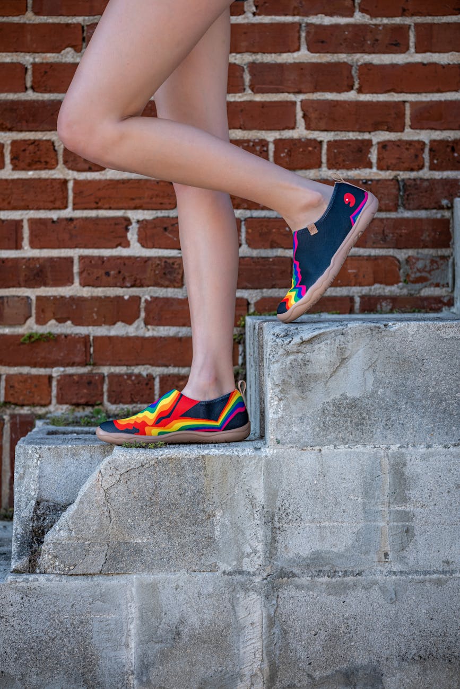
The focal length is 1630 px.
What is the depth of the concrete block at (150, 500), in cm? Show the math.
Edges: (44, 536), (264, 534)
Physical span ~ 37.6 cm
Span in pixels = sqrt((264 - 44)**2 + (536 - 534)**2) = 220 px
Depth = focal length * physical span / span in pixels = 1630 * 37.6 / 220 = 278.6 cm
